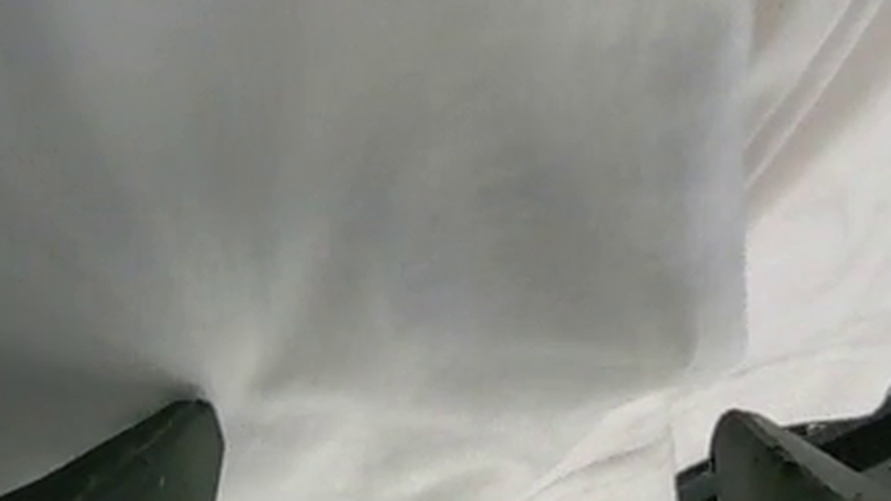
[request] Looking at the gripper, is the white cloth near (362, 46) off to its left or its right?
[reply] Left!
